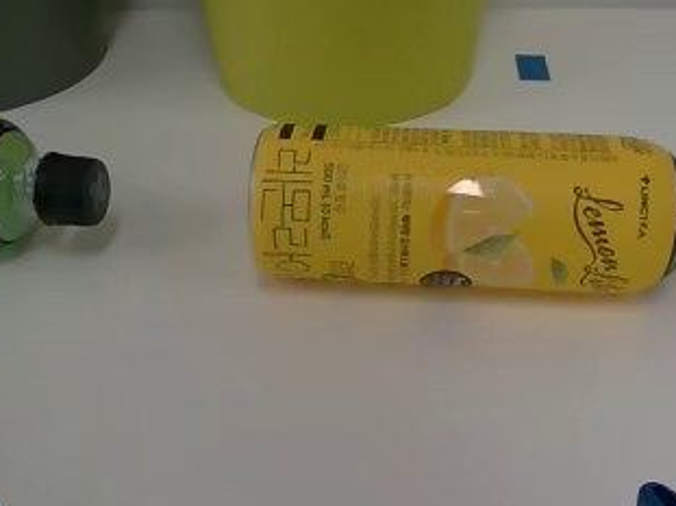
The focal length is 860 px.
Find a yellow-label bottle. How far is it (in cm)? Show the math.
Position in the image: (466, 209)
Edge pixels: (512, 288), (519, 134)
Span in the image = sqrt((519 - 512)^2 + (288 - 134)^2) = 154 px
Actual span ≈ 6.1 cm
Depth = focal length * actual span / span in the image = 860 * 6.1 / 154 = 34.1 cm
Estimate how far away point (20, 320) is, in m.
0.354
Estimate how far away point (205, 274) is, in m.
0.375
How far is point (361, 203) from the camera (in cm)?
32.6
